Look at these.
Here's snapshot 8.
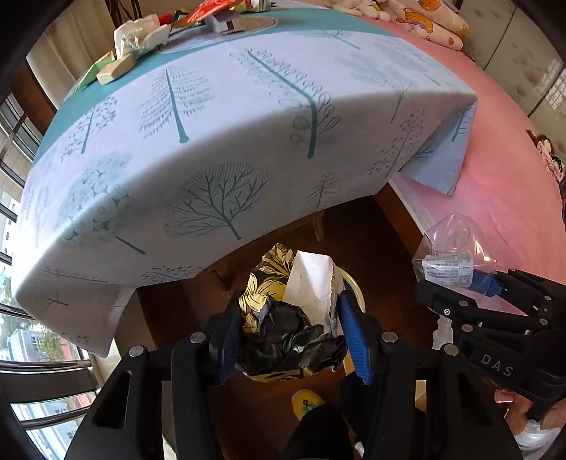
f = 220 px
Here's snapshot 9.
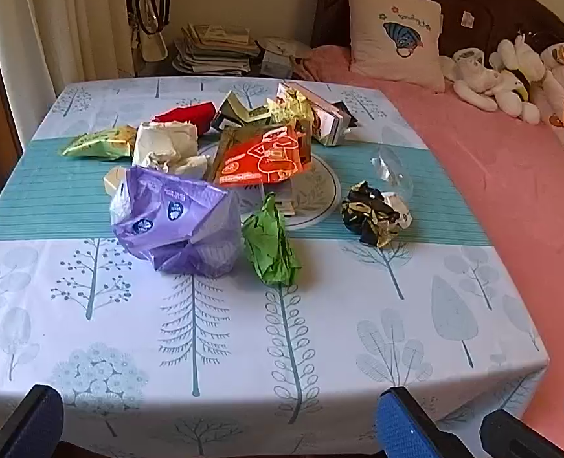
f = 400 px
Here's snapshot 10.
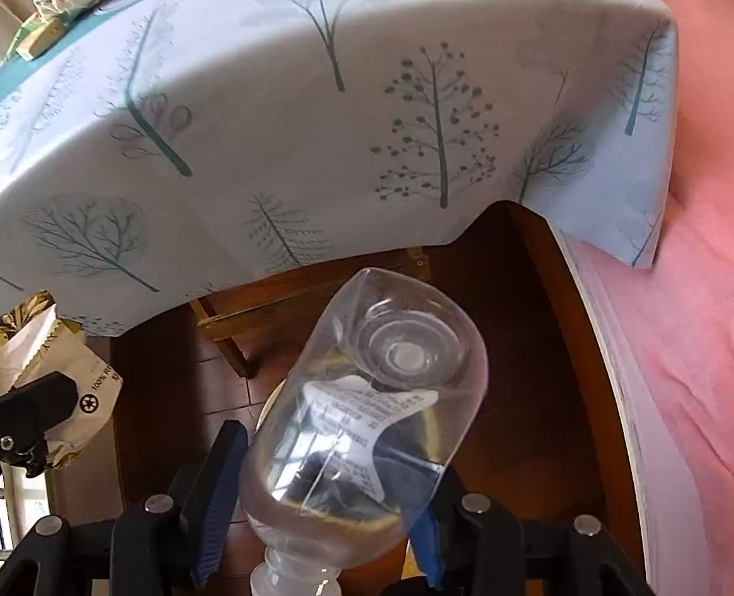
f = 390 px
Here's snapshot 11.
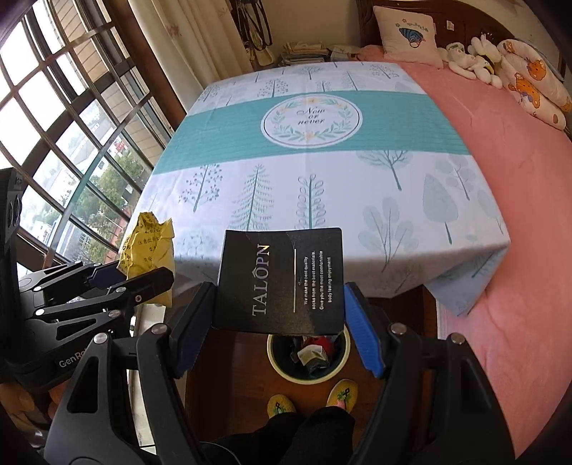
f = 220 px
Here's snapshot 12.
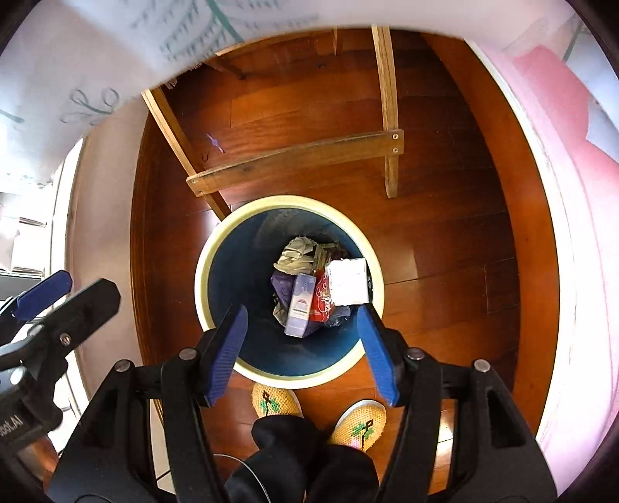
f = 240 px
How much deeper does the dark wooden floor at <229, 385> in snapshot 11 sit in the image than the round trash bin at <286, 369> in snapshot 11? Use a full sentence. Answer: The depth offset of the dark wooden floor at <229, 385> in snapshot 11 relative to the round trash bin at <286, 369> in snapshot 11 is 15.6 cm.
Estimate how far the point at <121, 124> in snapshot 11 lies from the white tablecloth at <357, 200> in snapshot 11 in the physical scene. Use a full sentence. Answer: The straight-line distance between the white tablecloth at <357, 200> in snapshot 11 and the point at <121, 124> in snapshot 11 is 82.3 cm.
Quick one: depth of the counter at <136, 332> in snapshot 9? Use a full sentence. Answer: The distance between the lens and the counter at <136, 332> in snapshot 9 is 33.3 cm.
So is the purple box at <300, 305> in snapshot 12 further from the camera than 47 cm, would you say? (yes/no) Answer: no
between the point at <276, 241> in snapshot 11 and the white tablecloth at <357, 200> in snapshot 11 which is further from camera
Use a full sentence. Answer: Between the point at <276, 241> in snapshot 11 and the white tablecloth at <357, 200> in snapshot 11, the greater distance from the camera belongs to the white tablecloth at <357, 200> in snapshot 11.
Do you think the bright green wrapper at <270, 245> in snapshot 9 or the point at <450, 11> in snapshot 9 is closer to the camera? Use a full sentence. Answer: Of the point at <450, 11> in snapshot 9 and the bright green wrapper at <270, 245> in snapshot 9, the one nearer the lens is the bright green wrapper at <270, 245> in snapshot 9.
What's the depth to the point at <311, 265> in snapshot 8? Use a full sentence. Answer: In camera coordinates, the point at <311, 265> in snapshot 8 has a depth of 12.0 cm.
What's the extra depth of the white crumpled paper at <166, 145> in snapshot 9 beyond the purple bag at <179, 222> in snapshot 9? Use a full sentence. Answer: The white crumpled paper at <166, 145> in snapshot 9 sits deeper in the scene than the purple bag at <179, 222> in snapshot 9, by 12.5 cm.
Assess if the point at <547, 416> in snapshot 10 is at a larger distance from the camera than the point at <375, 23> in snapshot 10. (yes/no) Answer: yes
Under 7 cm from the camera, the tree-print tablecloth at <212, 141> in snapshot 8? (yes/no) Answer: no
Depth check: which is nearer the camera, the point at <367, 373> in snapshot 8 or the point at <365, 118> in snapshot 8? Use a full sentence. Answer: Of the two, the point at <367, 373> in snapshot 8 and the point at <365, 118> in snapshot 8, the one nearest the camera is the point at <367, 373> in snapshot 8.
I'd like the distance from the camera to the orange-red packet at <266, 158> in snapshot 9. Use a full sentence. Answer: The z-distance from the camera to the orange-red packet at <266, 158> in snapshot 9 is 45.8 cm.
